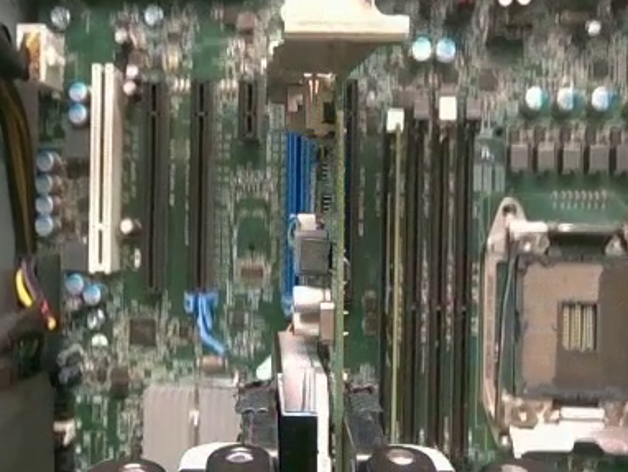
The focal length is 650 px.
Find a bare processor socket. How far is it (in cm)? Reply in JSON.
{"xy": [576, 326], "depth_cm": 26.4}
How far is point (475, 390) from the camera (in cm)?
26.8
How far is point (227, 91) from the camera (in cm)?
27.9
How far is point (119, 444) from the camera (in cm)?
28.3
